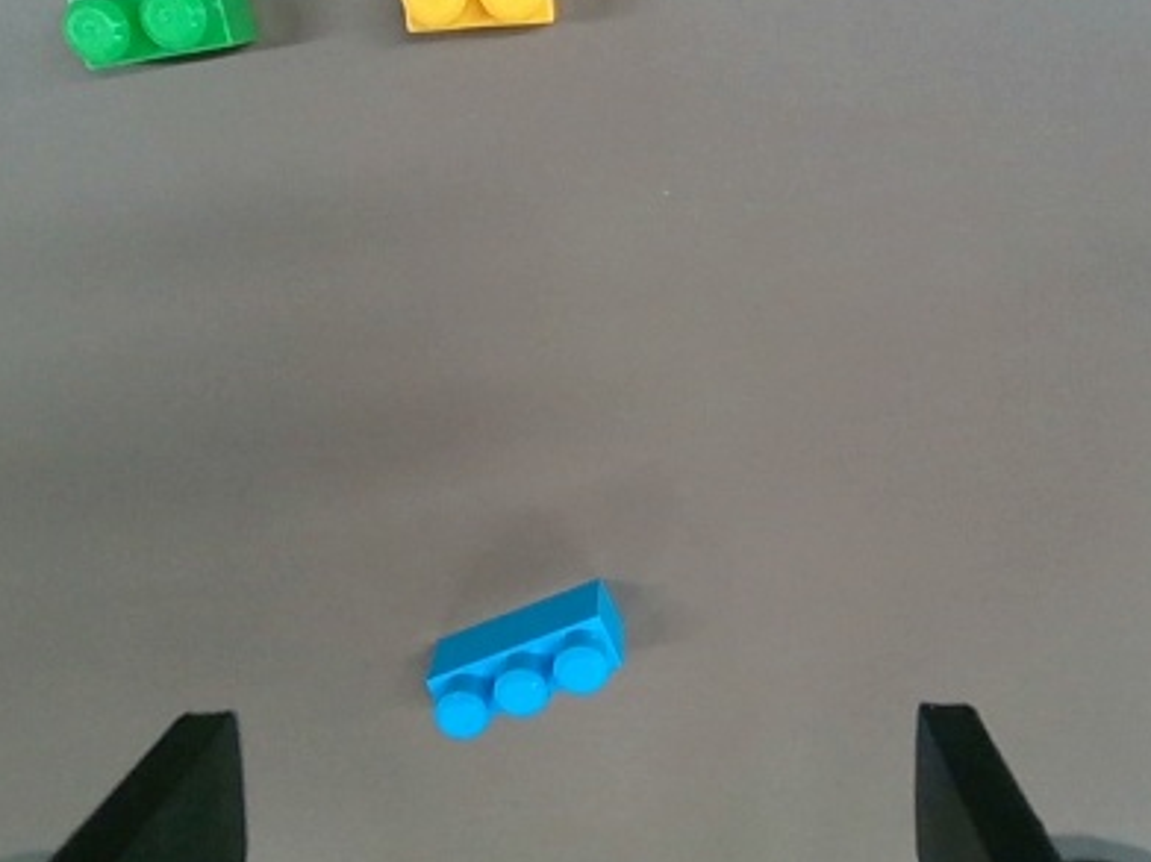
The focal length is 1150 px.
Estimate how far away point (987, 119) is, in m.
0.54
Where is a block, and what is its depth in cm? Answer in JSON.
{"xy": [551, 645], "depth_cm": 56.2}
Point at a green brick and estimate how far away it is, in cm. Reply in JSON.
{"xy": [198, 13], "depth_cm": 46.1}
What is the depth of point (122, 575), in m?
0.59
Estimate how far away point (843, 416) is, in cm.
57.8
